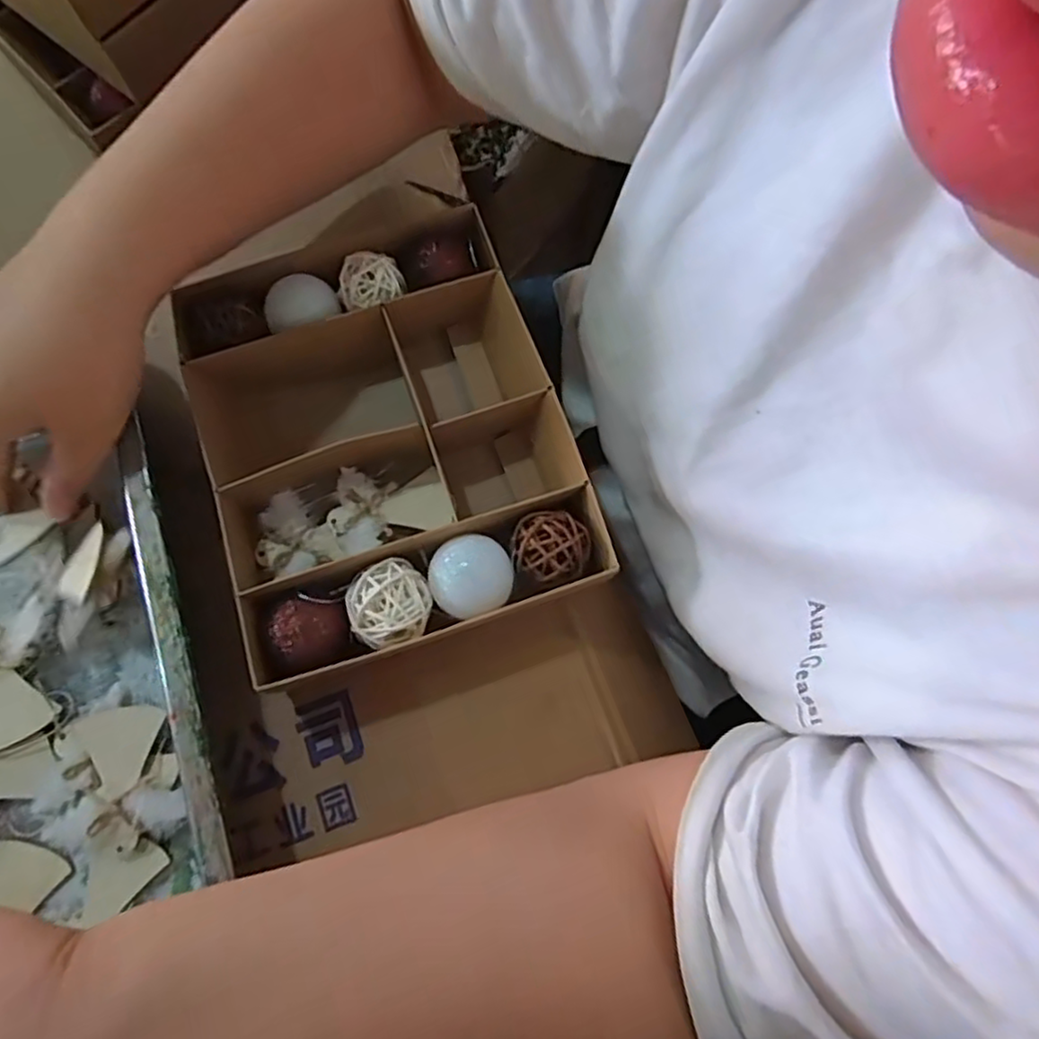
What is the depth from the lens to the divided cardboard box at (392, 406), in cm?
34.0
